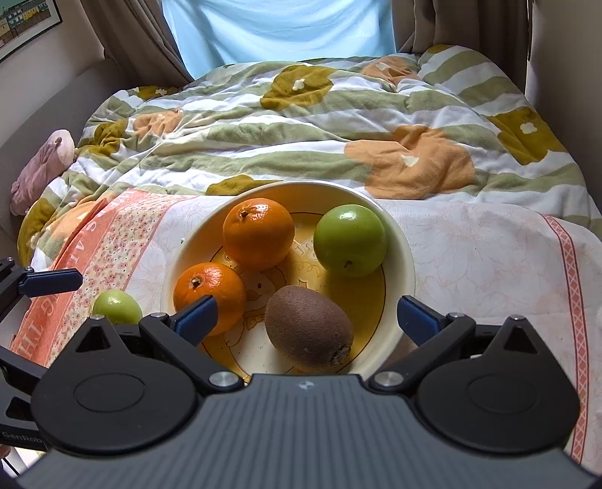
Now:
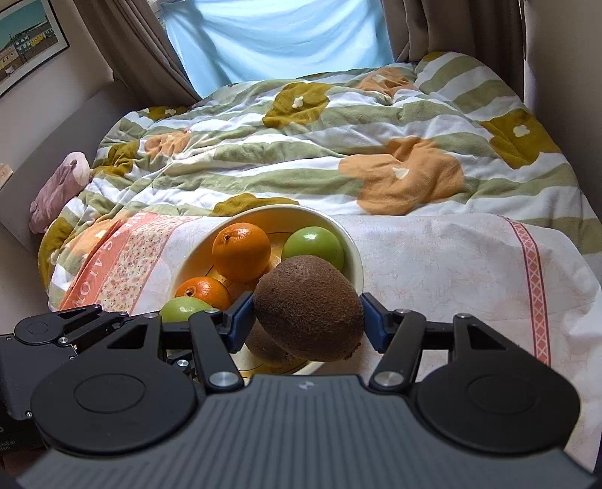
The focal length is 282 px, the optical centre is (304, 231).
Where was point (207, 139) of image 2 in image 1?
[200, 119]
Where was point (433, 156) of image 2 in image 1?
[443, 146]
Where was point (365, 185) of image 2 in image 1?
[373, 171]
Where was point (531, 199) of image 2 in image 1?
[542, 195]
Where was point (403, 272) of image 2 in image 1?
[446, 261]
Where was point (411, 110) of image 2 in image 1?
[419, 99]
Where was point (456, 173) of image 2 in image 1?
[467, 165]
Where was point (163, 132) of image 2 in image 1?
[153, 112]
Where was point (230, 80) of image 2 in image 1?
[225, 61]
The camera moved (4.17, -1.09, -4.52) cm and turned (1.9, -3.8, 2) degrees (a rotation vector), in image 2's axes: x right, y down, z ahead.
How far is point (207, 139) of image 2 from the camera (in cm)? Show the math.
In image 1: (200, 119)
Lens distortion: too large to triangulate
Estimated depth ~ 96.5 cm
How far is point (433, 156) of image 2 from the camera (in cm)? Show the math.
In image 1: (443, 146)
Lens distortion: too large to triangulate
Estimated depth ~ 57.2 cm
